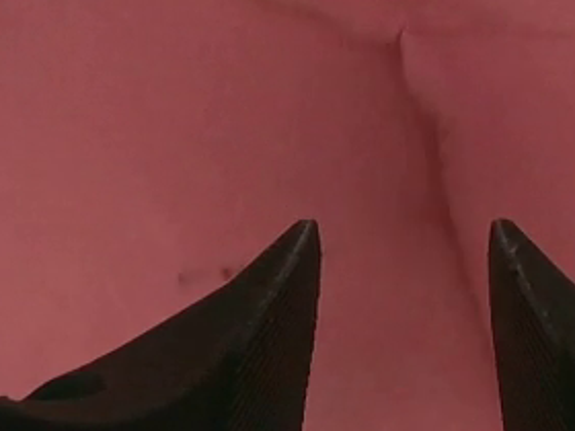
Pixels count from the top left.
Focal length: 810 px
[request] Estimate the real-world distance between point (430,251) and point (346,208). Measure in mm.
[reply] About 29 millimeters.
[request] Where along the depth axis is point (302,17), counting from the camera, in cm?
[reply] About 24 centimeters.
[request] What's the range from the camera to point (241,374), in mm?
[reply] About 85 millimeters.
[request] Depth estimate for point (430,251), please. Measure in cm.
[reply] About 24 centimeters.
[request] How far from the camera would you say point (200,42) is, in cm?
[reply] About 25 centimeters.
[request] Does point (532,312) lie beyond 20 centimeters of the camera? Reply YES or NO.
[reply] NO.
